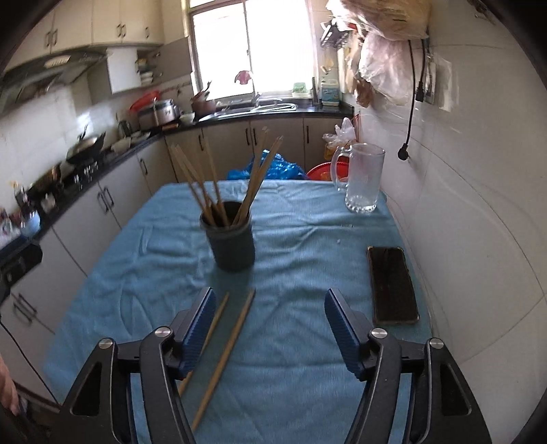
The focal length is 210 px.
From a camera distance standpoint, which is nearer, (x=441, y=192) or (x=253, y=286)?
(x=253, y=286)

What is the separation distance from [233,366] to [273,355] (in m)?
0.057

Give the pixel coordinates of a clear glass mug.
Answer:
(362, 177)

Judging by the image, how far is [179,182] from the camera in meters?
1.710

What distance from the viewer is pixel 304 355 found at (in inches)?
9.69

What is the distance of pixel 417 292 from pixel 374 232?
0.166 metres

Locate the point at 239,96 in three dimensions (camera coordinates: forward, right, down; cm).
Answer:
(169.7, -29.1, -135.1)

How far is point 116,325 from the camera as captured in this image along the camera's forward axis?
0.913ft

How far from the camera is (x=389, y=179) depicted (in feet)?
2.346

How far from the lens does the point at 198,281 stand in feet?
1.158

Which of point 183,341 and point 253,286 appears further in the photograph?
point 253,286

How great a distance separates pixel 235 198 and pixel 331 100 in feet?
4.892

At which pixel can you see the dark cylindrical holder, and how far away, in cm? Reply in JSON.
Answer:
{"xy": [232, 239], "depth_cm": 31.4}

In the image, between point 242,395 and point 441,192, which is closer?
point 242,395

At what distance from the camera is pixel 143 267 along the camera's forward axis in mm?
384

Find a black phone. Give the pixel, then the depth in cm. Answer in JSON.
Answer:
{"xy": [392, 283], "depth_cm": 30.3}

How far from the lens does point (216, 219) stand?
0.346m

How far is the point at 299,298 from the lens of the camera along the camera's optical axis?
31.6 cm

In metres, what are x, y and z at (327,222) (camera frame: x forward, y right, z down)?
(0.445, 0.126, -0.030)

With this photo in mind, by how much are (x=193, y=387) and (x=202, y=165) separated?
1.627 metres
